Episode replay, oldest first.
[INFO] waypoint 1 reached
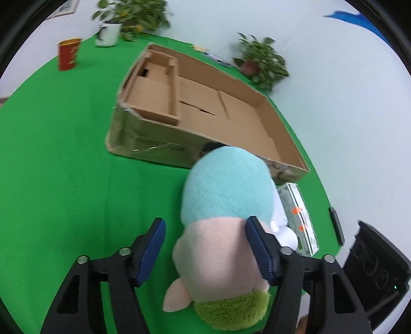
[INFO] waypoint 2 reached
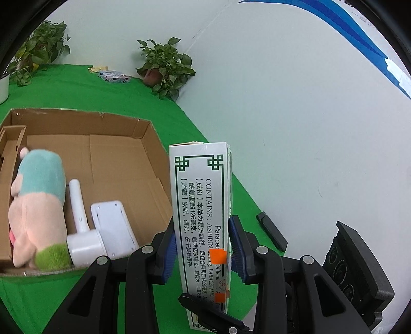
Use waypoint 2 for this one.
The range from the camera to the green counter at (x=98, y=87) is 564 mm.
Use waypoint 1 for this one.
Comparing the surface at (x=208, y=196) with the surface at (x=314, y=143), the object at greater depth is the surface at (x=314, y=143).
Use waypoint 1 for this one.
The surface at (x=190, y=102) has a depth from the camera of 364 mm.
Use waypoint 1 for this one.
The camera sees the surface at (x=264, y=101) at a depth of 543 mm.
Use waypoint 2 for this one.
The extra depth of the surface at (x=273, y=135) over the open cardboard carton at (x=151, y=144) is 186 mm.
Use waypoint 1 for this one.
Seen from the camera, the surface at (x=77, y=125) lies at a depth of 188 mm.
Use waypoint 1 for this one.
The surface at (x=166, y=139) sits 192 mm from the camera.
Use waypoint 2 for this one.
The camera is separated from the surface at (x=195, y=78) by 911 mm.
